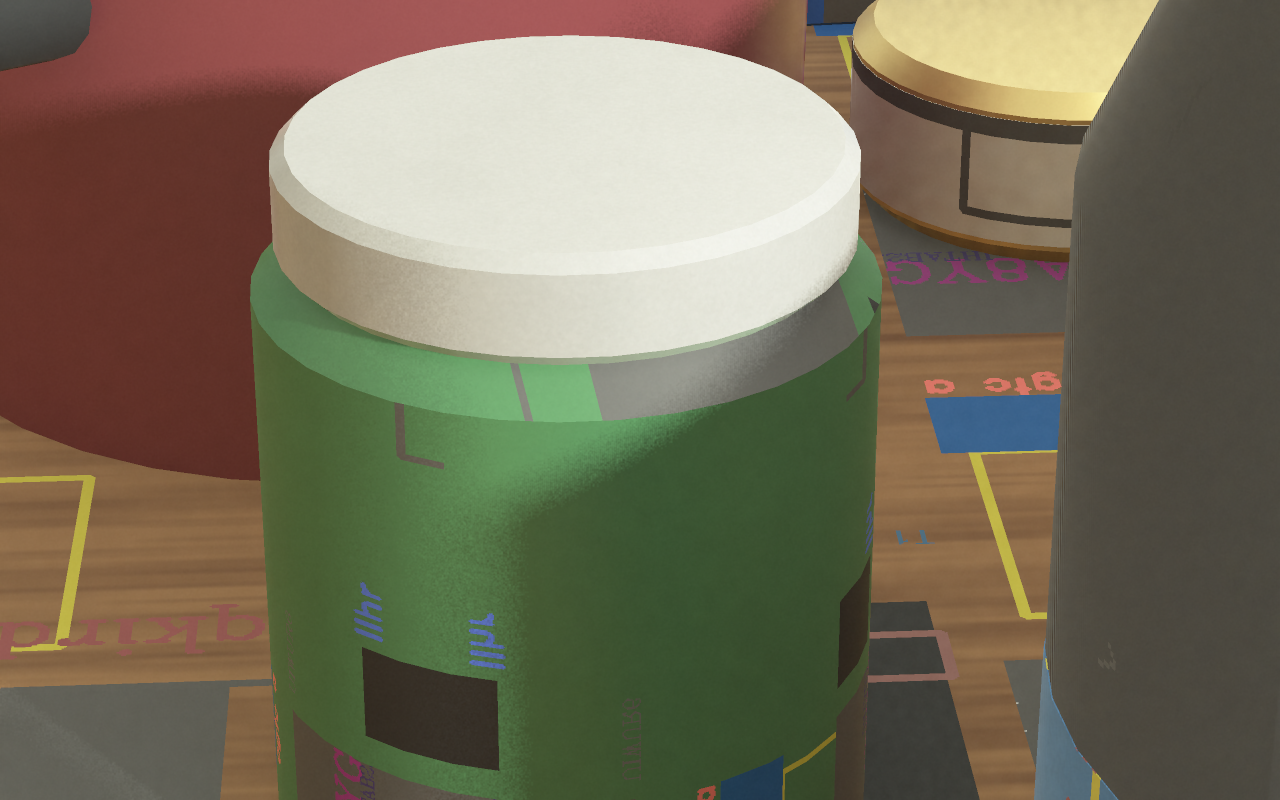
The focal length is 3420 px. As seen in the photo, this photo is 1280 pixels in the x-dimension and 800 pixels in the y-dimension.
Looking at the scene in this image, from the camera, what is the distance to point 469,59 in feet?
1.524

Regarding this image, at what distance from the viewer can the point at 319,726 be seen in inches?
17.76

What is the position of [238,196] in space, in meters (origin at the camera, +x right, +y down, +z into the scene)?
(-0.065, -0.033, 0.551)

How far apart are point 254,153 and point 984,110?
159 millimetres

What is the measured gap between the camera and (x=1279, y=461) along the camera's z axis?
200 mm

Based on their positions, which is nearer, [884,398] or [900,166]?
[884,398]

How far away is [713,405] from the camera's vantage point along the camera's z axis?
417 millimetres

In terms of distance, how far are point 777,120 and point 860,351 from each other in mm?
33

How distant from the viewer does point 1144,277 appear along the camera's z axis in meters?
0.208

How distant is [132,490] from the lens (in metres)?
0.574

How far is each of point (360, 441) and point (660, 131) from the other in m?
0.058

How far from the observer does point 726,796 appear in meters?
0.444

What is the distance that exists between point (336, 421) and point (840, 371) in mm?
64

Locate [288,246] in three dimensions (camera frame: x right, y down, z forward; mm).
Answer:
(-44, -19, 430)

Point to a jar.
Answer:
[567, 430]

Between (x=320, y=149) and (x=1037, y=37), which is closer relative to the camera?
(x=320, y=149)

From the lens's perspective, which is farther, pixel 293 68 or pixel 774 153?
pixel 293 68

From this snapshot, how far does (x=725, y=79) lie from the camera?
18.04 inches
